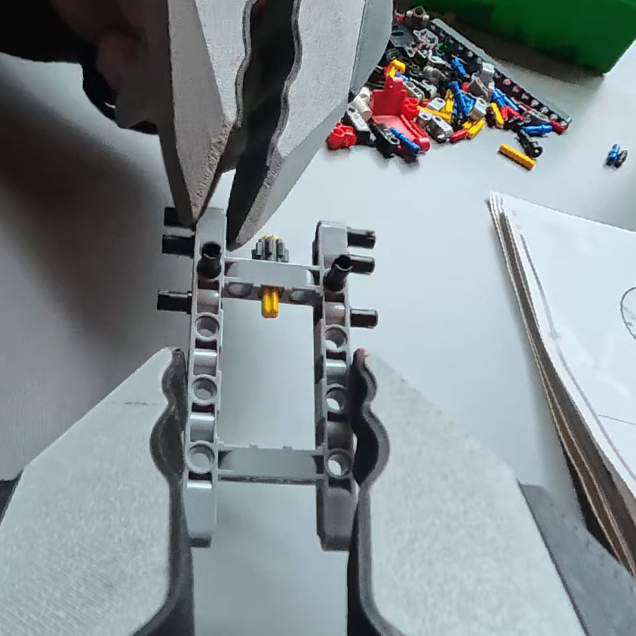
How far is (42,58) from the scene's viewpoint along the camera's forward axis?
287mm

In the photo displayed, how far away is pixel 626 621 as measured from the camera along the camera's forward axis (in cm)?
7.0

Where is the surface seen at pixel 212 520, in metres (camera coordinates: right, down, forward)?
(-0.023, 0.045, 0.126)

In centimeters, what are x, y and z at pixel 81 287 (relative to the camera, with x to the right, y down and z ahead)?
(-9.0, -0.9, 22.6)

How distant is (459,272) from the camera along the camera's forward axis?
308mm

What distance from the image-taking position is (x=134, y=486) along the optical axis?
8.7 cm

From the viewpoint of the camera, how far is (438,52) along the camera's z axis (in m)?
0.455

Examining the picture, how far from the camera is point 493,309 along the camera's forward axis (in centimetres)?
29.6

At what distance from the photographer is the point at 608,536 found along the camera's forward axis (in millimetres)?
213

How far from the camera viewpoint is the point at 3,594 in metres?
0.067

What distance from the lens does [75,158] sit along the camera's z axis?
0.278 metres
